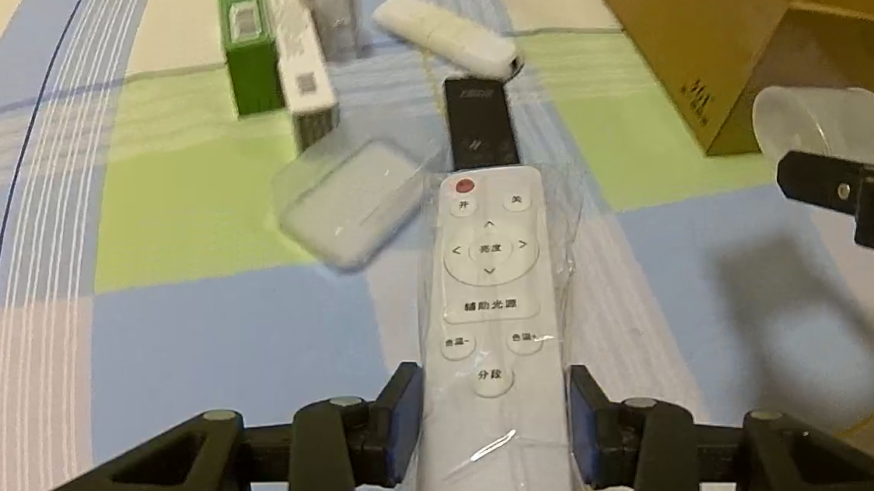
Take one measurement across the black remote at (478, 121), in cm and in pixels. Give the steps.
Actual size ≈ 3.7 cm
Edge pixels: (449, 125), (510, 118)
Size in the image = sqrt((510 - 449)^2 + (125 - 118)^2) = 61 px
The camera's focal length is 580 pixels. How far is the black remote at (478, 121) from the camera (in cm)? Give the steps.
Distance = focal length * actual size / size in the image = 580 * 3.7 / 61 = 35.2 cm
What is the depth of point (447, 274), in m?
0.172
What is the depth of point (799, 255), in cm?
33.9
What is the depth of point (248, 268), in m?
0.272
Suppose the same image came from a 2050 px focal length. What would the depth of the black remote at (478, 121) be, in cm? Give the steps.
Distance = focal length * actual size / size in the image = 2050 * 3.7 / 61 = 124.3 cm
